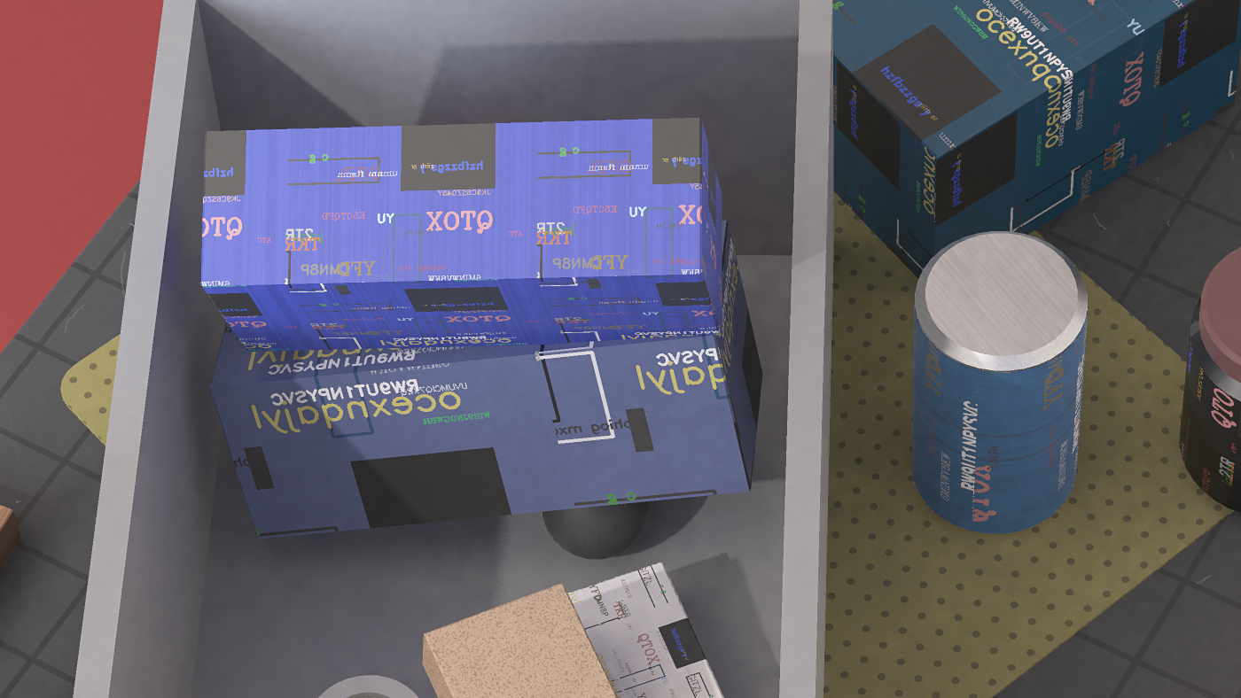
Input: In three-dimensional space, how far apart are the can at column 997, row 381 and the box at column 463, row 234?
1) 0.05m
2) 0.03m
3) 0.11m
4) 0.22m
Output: 4
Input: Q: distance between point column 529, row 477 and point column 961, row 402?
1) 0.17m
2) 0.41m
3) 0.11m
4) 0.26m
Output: 1
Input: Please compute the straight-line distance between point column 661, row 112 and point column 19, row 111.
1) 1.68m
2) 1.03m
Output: 2
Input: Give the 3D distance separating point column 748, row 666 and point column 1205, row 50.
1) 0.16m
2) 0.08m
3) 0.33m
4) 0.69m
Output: 3
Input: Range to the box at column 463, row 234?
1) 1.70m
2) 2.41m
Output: 1
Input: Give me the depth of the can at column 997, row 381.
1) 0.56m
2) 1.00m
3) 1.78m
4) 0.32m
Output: 3
